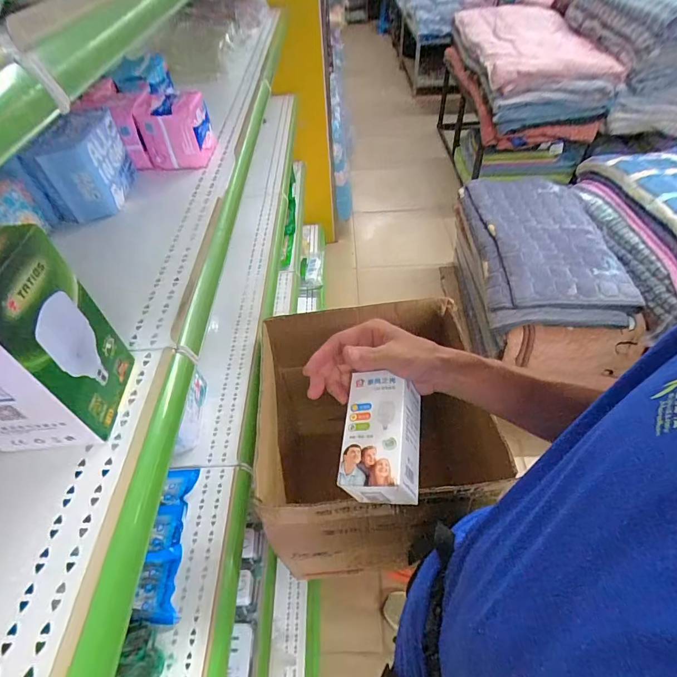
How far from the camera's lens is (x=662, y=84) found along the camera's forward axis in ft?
6.413

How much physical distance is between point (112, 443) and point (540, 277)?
139.3 centimetres

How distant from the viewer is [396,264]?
7.525 feet

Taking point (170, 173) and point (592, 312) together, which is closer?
point (170, 173)

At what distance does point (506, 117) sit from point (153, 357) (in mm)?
2216

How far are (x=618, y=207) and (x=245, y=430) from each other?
66.39 inches

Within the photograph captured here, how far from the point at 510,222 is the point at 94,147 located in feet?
4.865

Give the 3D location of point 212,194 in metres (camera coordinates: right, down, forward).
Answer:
(-0.212, -0.242, 0.673)

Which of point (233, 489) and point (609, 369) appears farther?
point (609, 369)

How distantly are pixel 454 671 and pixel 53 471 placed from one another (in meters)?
0.406

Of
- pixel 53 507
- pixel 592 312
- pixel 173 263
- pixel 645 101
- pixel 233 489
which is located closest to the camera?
pixel 53 507

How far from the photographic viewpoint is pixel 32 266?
30.4cm

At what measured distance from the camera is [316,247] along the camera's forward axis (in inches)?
90.05

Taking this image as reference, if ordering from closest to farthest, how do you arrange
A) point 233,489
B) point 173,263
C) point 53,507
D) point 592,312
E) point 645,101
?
point 53,507, point 173,263, point 233,489, point 592,312, point 645,101

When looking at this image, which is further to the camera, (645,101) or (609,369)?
(645,101)

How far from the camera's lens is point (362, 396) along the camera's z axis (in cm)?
42.0

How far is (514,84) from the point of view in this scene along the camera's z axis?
6.319ft

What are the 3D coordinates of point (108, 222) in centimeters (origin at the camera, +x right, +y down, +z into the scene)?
(-37.2, -18.7, 64.9)

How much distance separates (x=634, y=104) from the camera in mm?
2013

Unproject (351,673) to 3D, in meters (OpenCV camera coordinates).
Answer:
(0.038, 0.982, 1.175)

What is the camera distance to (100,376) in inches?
14.92

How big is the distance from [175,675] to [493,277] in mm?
1400

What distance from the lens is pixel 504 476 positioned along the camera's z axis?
606 millimetres
